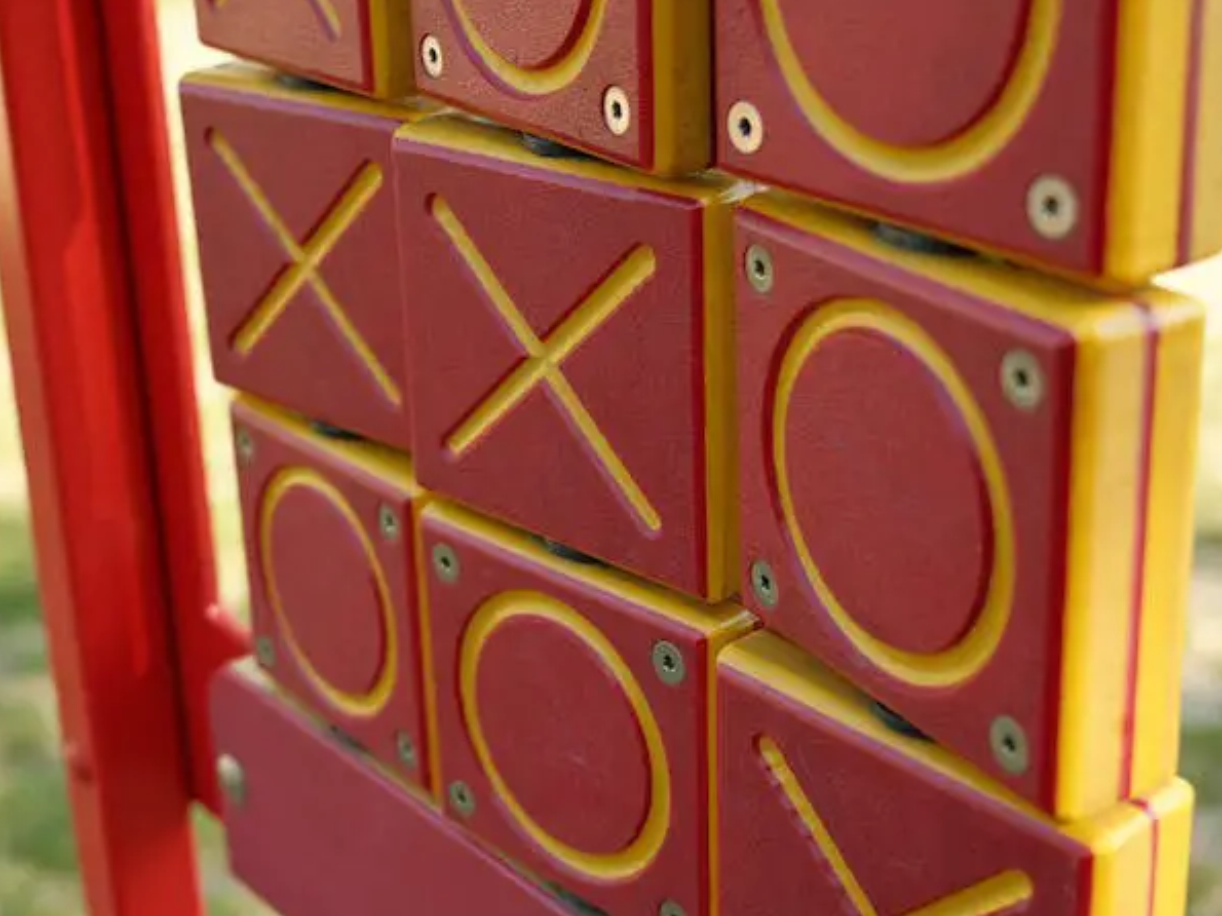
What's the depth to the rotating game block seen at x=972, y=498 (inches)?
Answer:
Depth: 35.1in.
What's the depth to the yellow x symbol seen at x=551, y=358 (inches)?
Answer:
Depth: 41.2in.
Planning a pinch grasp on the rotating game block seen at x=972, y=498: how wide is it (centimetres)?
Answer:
Just about 14.9cm.
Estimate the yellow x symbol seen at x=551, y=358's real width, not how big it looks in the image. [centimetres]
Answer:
9.6cm or so.
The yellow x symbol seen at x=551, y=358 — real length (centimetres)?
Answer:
I make the yellow x symbol seen at x=551, y=358 about 13.4cm.
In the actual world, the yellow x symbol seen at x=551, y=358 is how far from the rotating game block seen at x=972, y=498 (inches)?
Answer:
About 8.0in apart.
